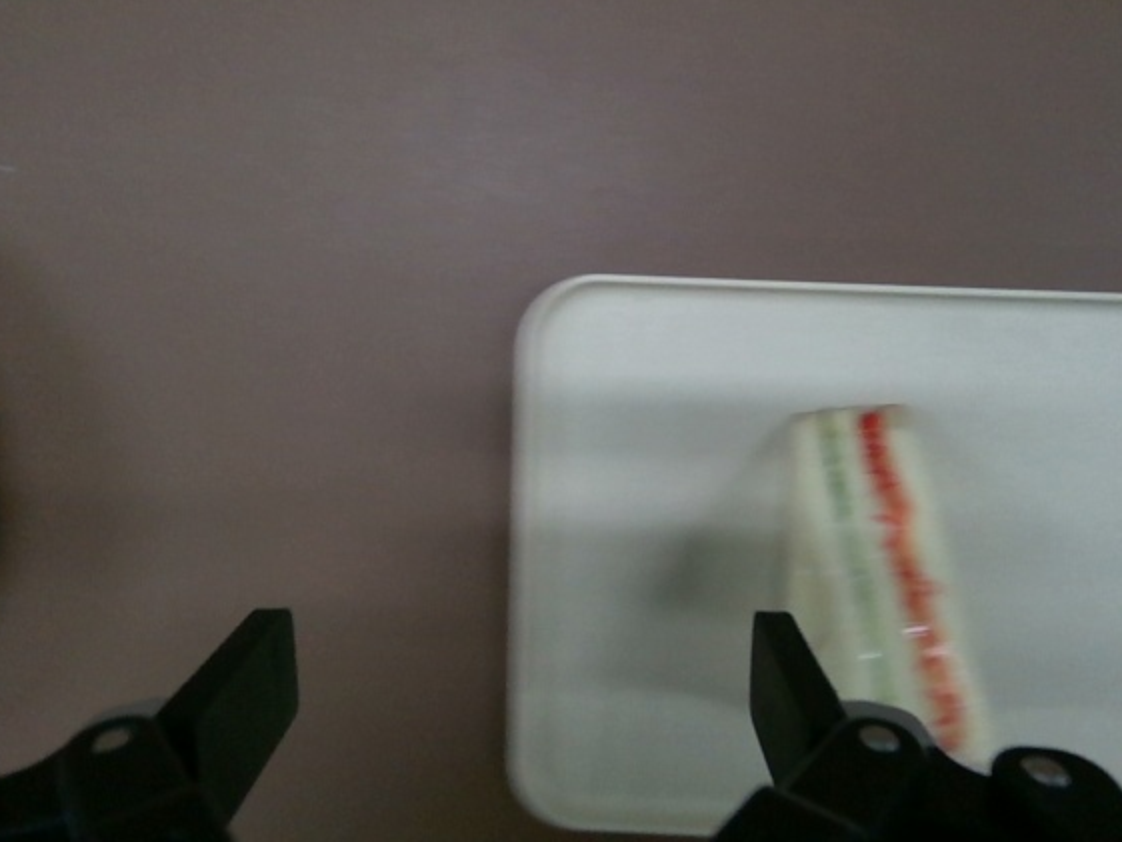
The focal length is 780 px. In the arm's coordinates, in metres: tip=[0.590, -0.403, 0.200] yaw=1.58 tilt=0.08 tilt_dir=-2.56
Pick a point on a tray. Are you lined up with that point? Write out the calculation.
Tray: pixel (623, 485)
Going straight down, the gripper lands at: (576, 445)
Offset right in the image ≈ 0.021 m
Offset up in the image ≈ -0.019 m
Image right, in the arm's axes = (cos(yaw), sin(yaw)) = (cos(1.58), sin(1.58)) = (-0.009, 1.000)
Image up, in the arm's axes = (-sin(yaw), cos(yaw)) = (-1.000, -0.009)
Move = offset right * image right + offset up * image up = 0.021 * (-0.009, 1.000) + (-0.019) * (-1.000, -0.009) = (0.019, 0.021) m
Goal = tip + move = (0.590, -0.403) + (0.019, 0.021) = (0.609, -0.382) m
Length of the move = sqrt(0.019^2 + 0.021^2) = 0.028 m
Lined up (within 0.02 m)? 0.028 >= 0.02, so no
